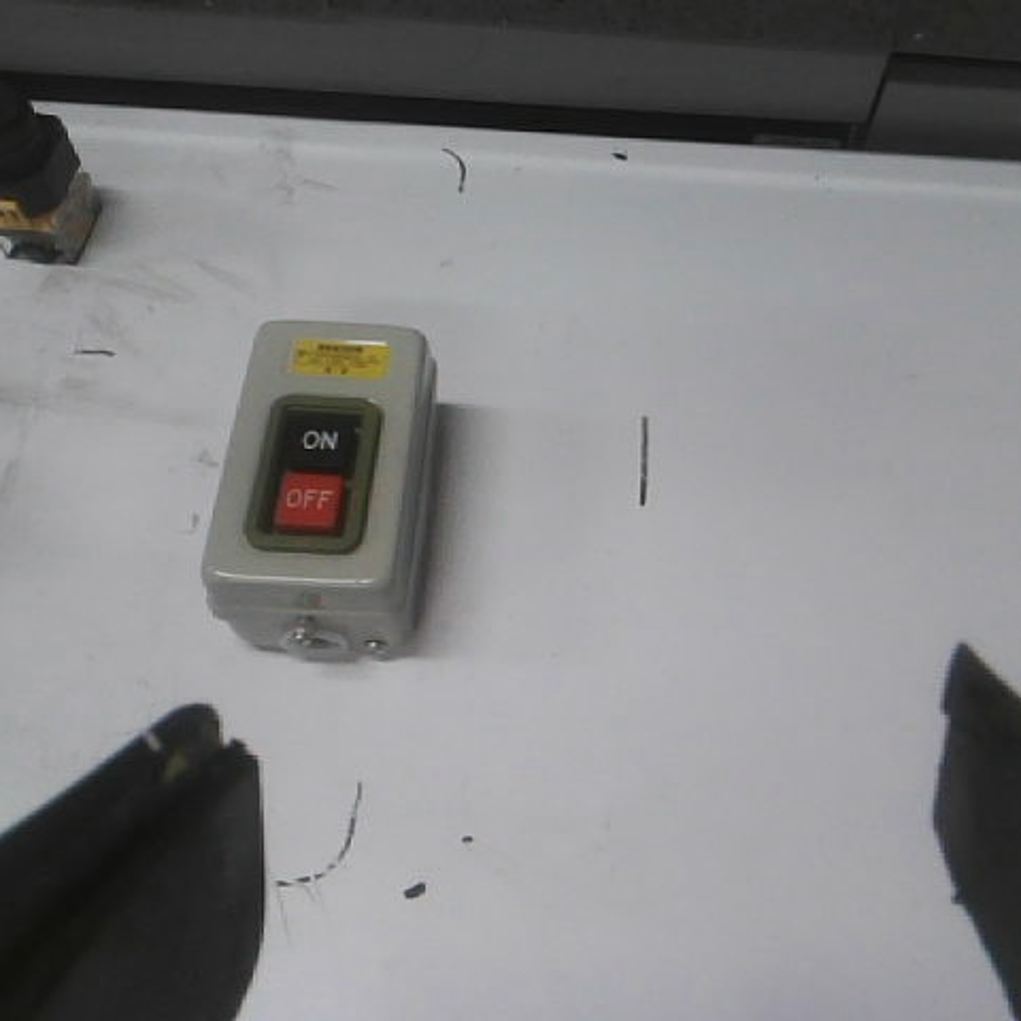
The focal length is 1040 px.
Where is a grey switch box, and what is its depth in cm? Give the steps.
Position in the image: (317, 490)
Opposite edges: (301, 653), (339, 323)
Span in pixels = √((339 − 301)² + (653 − 323)²) = 332 px
Actual span ≈ 10.6 cm
Depth = focal length × actual span ÷ span in pixels = 1040 × 10.6 ÷ 332 = 33.2 cm
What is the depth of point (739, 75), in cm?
44.5
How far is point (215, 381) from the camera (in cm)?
38.9
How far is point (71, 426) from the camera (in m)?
0.377
